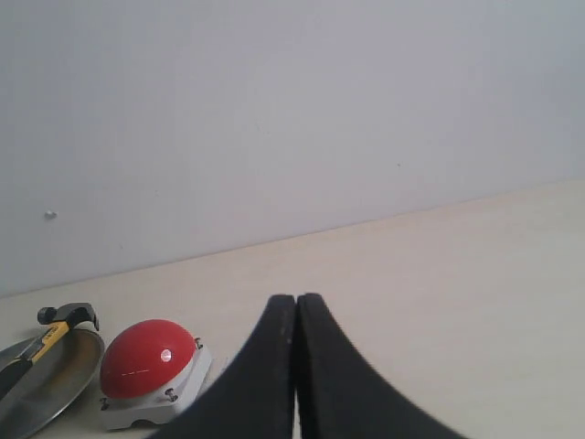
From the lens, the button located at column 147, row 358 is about 0.403 meters away.
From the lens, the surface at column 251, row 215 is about 0.695 meters away.
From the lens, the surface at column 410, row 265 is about 0.552 meters away.
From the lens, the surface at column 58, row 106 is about 0.624 meters away.
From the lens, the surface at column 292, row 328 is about 0.097 meters away.
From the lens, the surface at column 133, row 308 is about 0.614 meters away.
